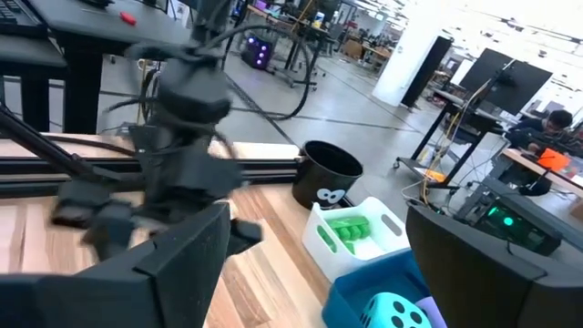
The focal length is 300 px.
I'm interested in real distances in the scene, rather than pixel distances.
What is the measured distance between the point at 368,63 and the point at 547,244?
4933mm

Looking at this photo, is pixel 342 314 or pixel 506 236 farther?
pixel 506 236

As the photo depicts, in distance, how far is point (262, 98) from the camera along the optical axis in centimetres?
397.8

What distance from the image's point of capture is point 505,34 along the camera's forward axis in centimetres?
469.0

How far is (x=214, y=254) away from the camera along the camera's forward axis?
0.296 ft

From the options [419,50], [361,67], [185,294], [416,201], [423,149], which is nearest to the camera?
[185,294]

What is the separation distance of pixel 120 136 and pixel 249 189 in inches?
11.58

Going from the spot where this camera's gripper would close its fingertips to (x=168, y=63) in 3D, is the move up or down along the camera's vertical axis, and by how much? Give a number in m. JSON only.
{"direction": "up", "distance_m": 0.110}

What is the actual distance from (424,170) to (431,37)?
302.4 cm

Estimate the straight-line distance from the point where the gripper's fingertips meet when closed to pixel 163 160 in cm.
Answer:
20.7

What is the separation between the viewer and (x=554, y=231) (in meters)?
2.312

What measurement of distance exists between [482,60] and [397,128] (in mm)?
2328

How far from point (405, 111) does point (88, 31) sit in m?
6.434

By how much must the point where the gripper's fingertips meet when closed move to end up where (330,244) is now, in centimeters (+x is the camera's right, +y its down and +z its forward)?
(5.6, 11.9, 40.2)

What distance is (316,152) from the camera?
71.0 cm

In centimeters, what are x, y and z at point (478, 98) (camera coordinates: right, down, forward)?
(182.3, -64.4, 286.0)

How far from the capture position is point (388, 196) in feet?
9.612

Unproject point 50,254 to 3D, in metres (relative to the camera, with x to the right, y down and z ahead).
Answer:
(-0.303, 0.113, 0.369)

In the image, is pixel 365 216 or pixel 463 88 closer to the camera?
pixel 365 216

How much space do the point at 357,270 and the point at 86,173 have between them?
1.454 feet

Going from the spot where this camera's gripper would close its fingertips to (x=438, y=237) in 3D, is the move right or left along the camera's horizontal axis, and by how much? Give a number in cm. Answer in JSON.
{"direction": "right", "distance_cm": 3.3}

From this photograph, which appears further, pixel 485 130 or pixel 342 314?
pixel 485 130

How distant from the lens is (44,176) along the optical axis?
17.76 inches

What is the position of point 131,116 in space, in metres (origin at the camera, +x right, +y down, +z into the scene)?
(-1.334, -0.407, 2.455)

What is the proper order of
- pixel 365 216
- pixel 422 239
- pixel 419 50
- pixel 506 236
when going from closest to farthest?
1. pixel 422 239
2. pixel 365 216
3. pixel 506 236
4. pixel 419 50

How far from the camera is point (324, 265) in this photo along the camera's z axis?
20.27 inches

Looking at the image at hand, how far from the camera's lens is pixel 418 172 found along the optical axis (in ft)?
11.284
